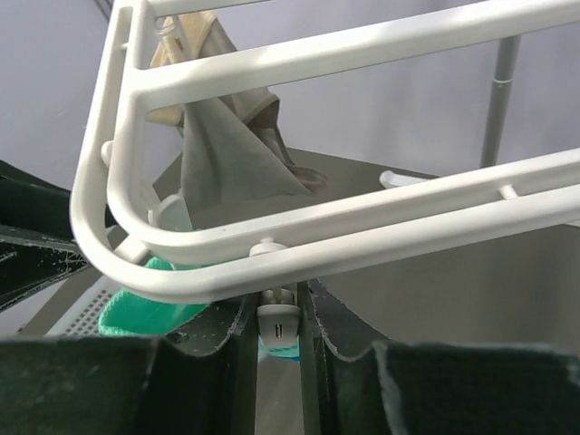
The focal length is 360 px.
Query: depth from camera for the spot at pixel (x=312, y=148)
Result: The depth is 853 mm.
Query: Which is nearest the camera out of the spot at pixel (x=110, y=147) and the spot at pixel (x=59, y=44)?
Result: The spot at pixel (x=110, y=147) sits closer.
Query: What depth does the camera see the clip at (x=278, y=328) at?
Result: Close to 114 mm.
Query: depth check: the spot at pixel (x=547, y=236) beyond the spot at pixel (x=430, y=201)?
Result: Yes
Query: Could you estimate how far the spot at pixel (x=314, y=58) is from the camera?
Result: Its depth is about 140 mm.
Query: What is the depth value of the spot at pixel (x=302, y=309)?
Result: 107 mm or so.
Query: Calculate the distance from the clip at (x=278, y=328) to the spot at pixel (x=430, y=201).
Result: ~61 mm
